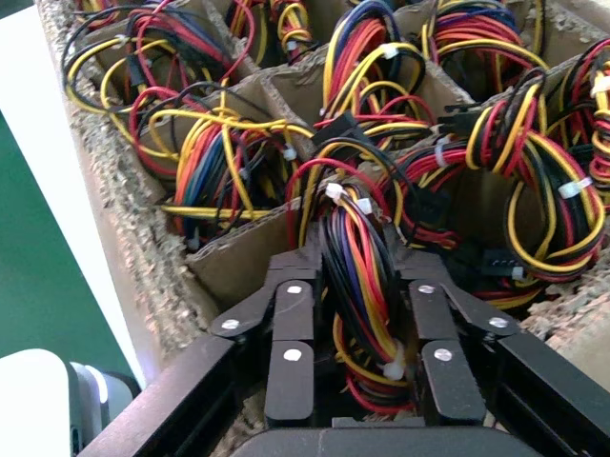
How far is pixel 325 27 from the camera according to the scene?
0.835 ft

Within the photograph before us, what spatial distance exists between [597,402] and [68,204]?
574mm

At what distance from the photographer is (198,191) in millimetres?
175

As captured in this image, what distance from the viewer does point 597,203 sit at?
142 mm

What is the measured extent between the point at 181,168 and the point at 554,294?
158mm

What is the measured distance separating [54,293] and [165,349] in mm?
1211

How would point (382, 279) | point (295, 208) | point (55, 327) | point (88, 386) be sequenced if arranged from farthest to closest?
point (55, 327) → point (88, 386) → point (295, 208) → point (382, 279)

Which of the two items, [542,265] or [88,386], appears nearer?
[542,265]

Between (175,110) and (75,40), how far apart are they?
0.110 m

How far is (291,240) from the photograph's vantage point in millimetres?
179

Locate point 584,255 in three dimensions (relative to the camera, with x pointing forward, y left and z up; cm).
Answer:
(14.7, -10.3, -1.0)

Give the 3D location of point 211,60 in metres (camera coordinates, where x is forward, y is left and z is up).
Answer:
(0.235, 0.052, 0.094)

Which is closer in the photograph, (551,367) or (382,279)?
(551,367)

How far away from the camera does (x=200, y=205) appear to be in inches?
7.04

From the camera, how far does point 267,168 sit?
20.3 centimetres

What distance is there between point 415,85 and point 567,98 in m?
0.073

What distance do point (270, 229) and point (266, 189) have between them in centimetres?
3.3

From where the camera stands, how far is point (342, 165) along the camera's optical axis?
154 millimetres

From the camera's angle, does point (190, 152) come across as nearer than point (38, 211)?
Yes

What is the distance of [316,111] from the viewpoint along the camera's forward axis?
9.54 inches

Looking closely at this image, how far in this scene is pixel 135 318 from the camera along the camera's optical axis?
15.4cm

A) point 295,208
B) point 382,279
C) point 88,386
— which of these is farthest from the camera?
point 88,386

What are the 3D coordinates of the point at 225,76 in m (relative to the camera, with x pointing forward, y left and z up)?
(0.238, 0.045, 0.086)
